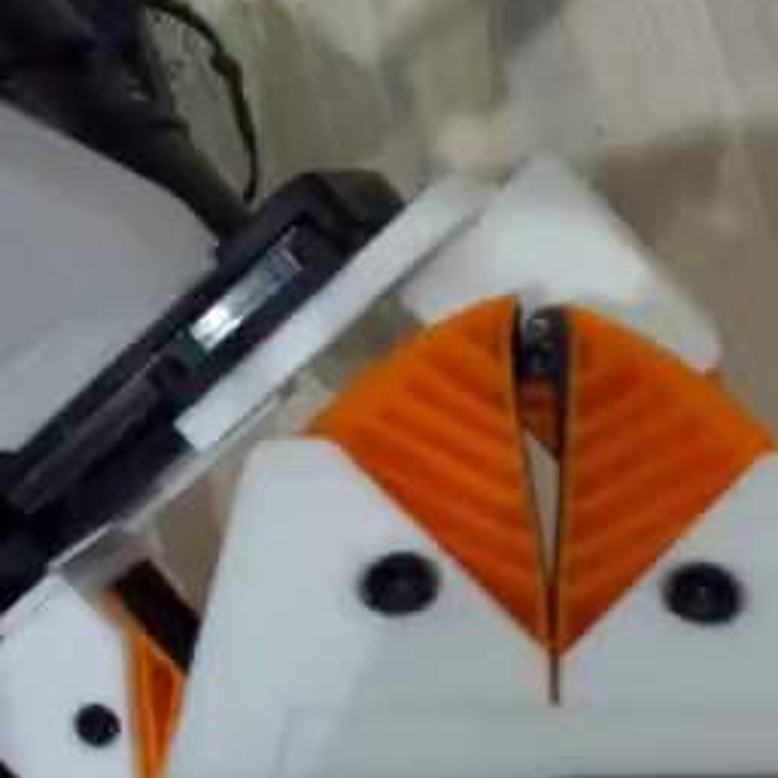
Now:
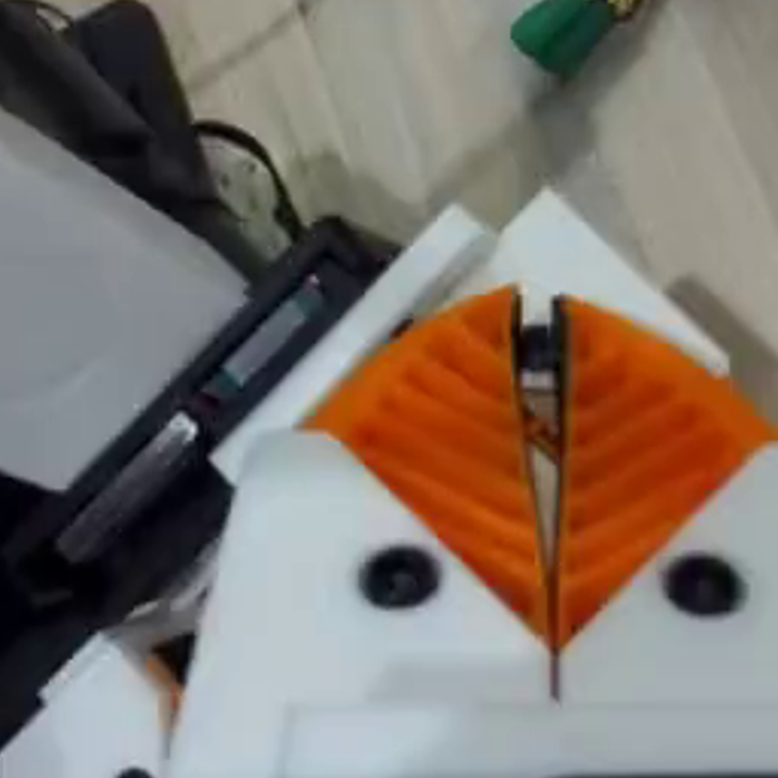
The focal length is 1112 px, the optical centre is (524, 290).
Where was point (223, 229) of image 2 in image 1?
[182, 158]
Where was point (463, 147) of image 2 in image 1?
[422, 7]
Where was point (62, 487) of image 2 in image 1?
[13, 448]
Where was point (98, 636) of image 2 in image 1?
[54, 575]
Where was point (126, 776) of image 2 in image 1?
[88, 711]
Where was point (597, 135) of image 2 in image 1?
[564, 0]
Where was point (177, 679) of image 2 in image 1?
[128, 612]
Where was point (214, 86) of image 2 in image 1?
out of view
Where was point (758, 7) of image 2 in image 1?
out of view
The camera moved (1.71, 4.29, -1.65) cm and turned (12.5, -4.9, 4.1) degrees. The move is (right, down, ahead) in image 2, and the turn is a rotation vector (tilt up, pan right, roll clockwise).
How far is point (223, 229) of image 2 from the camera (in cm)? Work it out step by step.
Match in image 1: (182, 158)
Lens distortion: small
With the camera's turn undone = (182, 158) rotated by (-12.5, 4.9, -4.1) degrees = (284, 423)
Parallax in y = 423 − 229 = 194 px
Pixels from centre = 423 − 290 = 133 px
Depth = (focal length × move down − pixels from centre × move ahead) / parallax = (1112 × 4.29 − 133 × (-1.65)) / 194 = (4770.48 − (-219.45)) / 194 = 4989.93 / 194 = 25.7 cm
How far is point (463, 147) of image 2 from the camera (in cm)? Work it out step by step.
Match in image 1: (422, 7)
Lens distortion: small
With the camera's turn undone = (422, 7) rotated by (-12.5, 4.9, -4.1) degrees = (509, 260)
Parallax in y = 260 − 147 = 113 px
Pixels from centre = 260 − 290 = -30 px
Depth = (focal length × move down − pixels from centre × move ahead) / parallax = (1112 × 4.29 − (-30) × (-1.65)) / 113 = (4770.48 − 49.5) / 113 = 4720.98 / 113 = 41.8 cm
